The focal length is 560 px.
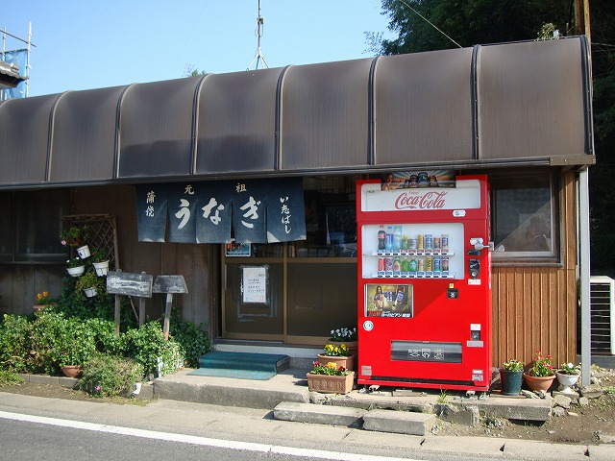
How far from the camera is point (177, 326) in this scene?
32.4 ft

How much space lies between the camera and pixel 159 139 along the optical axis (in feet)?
30.2

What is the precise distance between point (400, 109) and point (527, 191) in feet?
7.20

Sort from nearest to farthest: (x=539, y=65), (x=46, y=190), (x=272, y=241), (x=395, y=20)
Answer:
(x=539, y=65), (x=272, y=241), (x=46, y=190), (x=395, y=20)

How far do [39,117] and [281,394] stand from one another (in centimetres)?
669

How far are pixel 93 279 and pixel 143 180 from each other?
2.70 m

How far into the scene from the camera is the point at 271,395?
313 inches

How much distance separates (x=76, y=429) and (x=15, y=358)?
3384mm

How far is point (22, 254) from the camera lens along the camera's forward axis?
467 inches

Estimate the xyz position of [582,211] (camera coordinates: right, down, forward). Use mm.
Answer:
(3721, -253, 7578)

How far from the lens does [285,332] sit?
973 cm

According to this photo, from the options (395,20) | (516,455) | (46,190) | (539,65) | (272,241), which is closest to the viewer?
(516,455)

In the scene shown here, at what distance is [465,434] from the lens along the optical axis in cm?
677

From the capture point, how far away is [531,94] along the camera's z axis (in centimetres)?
727

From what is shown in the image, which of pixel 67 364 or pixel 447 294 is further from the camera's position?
pixel 67 364

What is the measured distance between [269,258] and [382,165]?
3104mm

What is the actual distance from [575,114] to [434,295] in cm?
291

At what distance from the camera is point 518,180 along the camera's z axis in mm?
8070

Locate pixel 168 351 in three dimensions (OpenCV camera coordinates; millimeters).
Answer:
(-2269, 1987, 9164)

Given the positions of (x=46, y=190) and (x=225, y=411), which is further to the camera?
(x=46, y=190)

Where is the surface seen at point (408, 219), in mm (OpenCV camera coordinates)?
(1394, -152, 7711)

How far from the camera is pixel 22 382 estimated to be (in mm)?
9547

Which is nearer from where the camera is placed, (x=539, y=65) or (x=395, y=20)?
(x=539, y=65)
